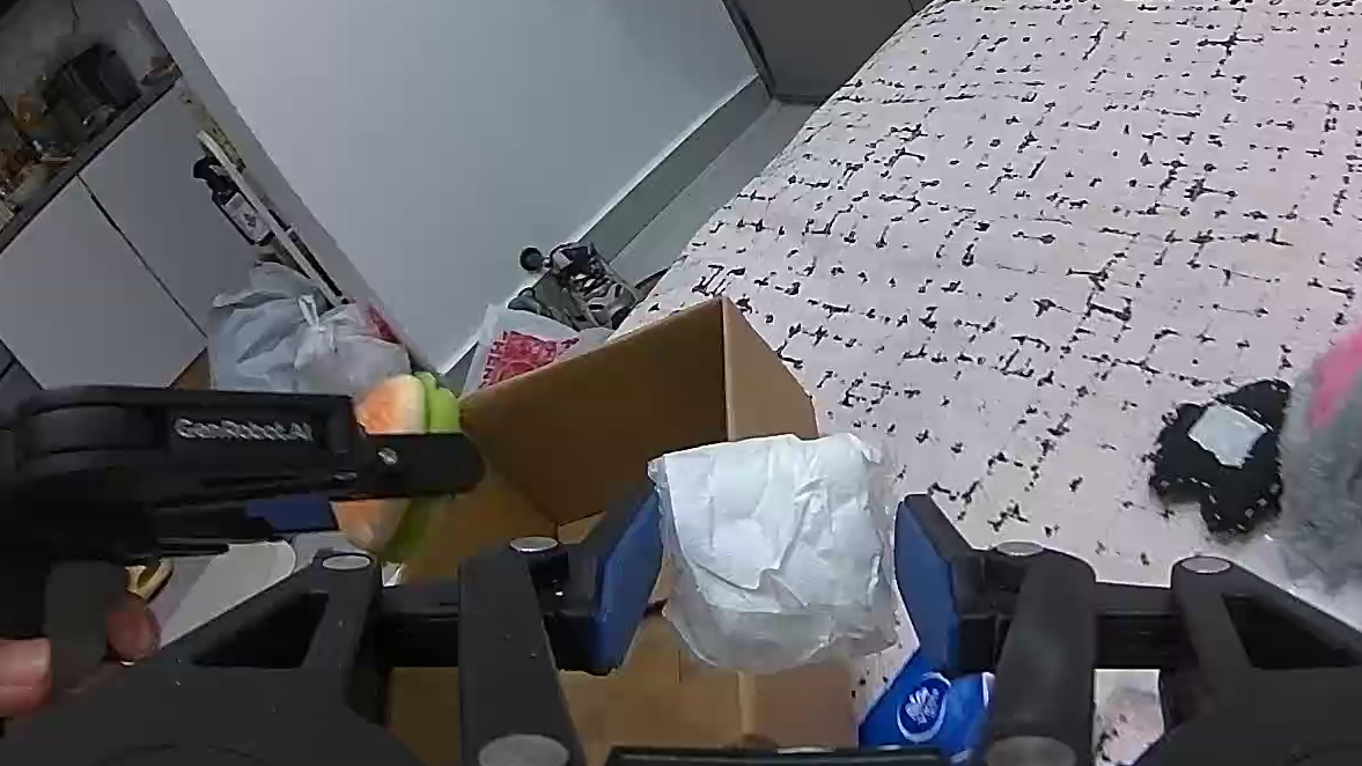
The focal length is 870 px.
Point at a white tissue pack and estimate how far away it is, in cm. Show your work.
Location: (777, 528)
Edge pixels: (764, 437), (790, 667)
Size in the image = sqrt((790 - 764)^2 + (667 - 437)^2) = 231 px
True size ≈ 3.9 cm
Depth = focal length * true size / size in the image = 870 * 3.9 / 231 = 14.7 cm
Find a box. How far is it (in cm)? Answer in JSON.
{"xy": [571, 434], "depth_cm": 39.6}
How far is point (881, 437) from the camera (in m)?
0.389
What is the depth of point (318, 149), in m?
1.208
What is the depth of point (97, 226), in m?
1.803
